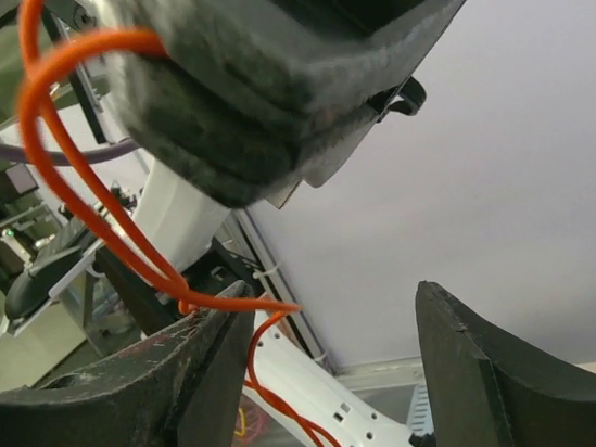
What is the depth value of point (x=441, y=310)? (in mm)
112 millimetres
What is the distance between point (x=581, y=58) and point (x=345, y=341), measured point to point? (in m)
0.524 metres
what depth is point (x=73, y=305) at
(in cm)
357.6 centimetres
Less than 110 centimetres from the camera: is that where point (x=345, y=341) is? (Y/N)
Y
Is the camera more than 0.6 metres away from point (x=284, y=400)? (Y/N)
N
